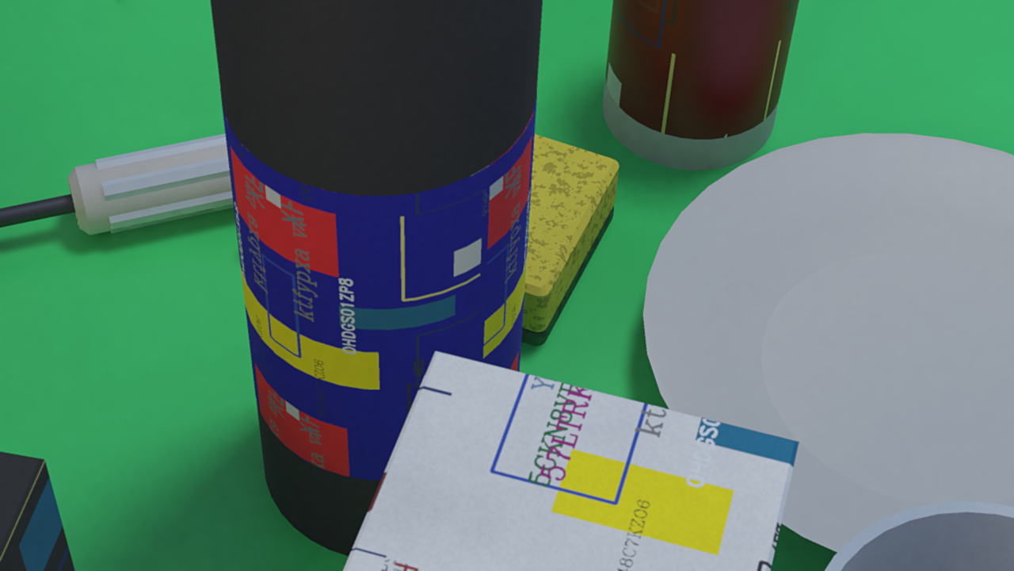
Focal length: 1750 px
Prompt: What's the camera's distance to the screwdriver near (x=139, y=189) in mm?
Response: 576 millimeters

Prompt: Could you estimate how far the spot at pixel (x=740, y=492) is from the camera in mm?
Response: 300 millimeters

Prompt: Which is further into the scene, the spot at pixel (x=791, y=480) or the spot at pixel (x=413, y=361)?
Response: the spot at pixel (x=791, y=480)

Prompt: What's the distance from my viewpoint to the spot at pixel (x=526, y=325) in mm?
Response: 558 millimeters

